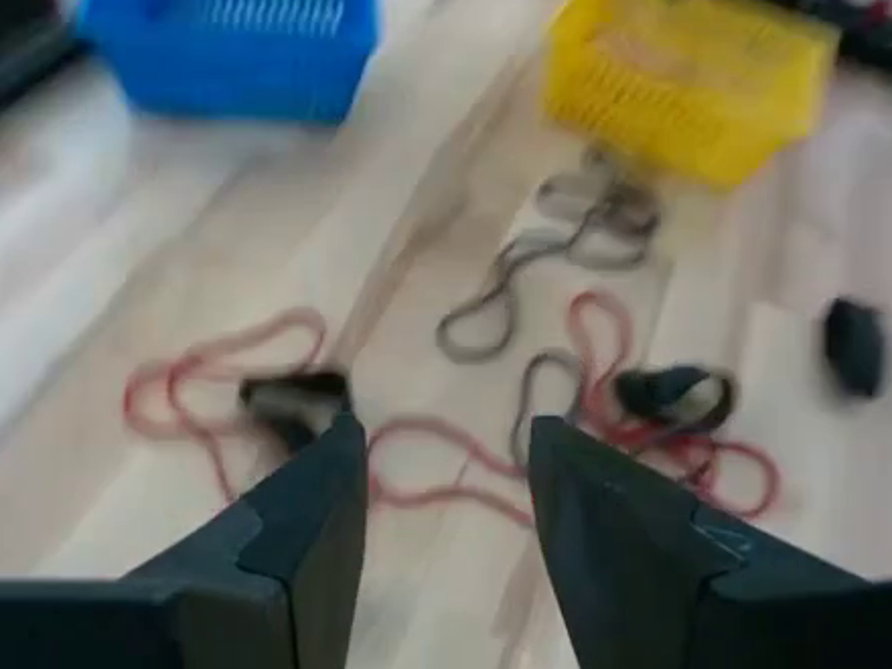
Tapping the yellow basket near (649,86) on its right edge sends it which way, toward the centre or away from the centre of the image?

Toward the centre.

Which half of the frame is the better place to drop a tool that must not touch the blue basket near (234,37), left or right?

Right.

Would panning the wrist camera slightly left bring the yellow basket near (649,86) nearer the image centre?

No.

